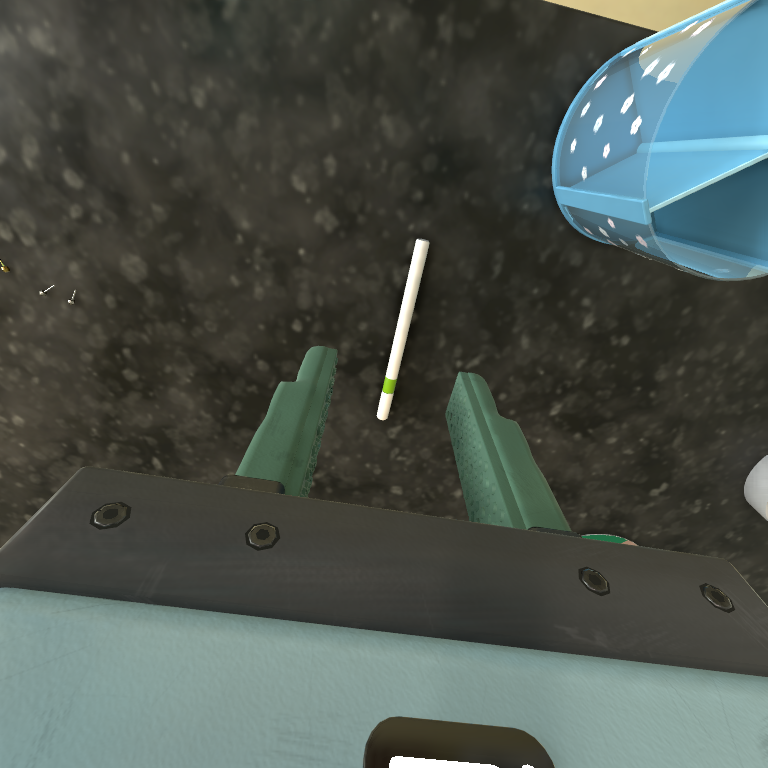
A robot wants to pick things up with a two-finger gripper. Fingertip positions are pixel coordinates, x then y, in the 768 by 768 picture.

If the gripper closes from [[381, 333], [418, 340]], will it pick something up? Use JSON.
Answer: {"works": true}

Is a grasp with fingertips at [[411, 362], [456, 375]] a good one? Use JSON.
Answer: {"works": false, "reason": "misses"}

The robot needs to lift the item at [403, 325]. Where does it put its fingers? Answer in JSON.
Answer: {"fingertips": [[379, 332], [420, 340]]}

